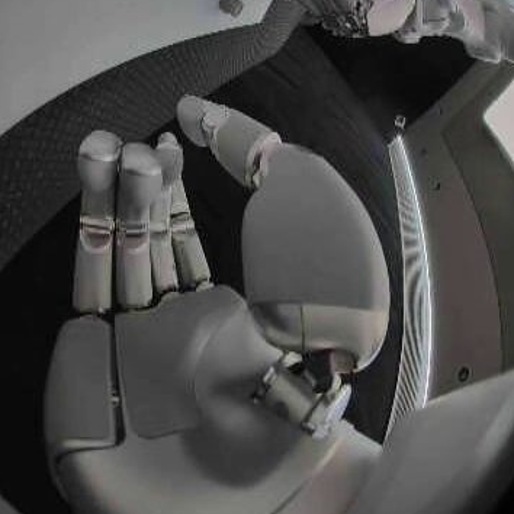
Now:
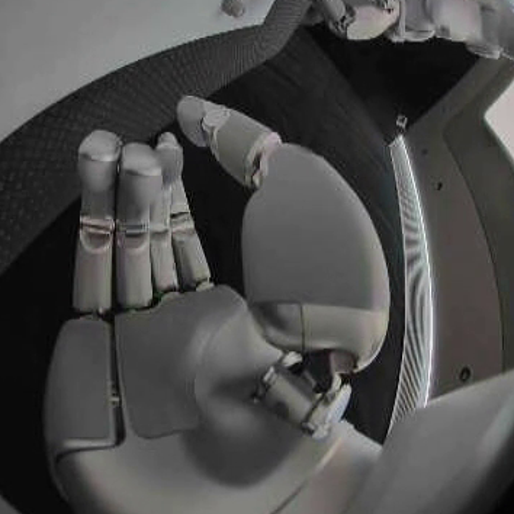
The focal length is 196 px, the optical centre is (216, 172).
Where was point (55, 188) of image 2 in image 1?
[51, 188]
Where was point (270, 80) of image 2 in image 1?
[270, 80]
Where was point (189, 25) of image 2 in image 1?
[185, 23]
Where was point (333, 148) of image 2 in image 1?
[332, 148]
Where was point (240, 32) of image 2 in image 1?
[238, 31]
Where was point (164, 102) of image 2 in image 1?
[161, 101]
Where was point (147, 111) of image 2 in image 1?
[143, 110]
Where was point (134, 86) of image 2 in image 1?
[129, 85]
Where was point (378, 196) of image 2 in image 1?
[377, 197]
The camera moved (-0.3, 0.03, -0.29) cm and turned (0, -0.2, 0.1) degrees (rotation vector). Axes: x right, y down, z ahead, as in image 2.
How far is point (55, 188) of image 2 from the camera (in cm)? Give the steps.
Same point in image 1: (51, 188)
Lens distortion: too large to triangulate
Depth by eye: about 15.5 cm
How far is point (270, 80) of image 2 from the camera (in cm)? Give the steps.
Same point in image 1: (270, 80)
Lens distortion: too large to triangulate
Depth by eye: about 149.0 cm
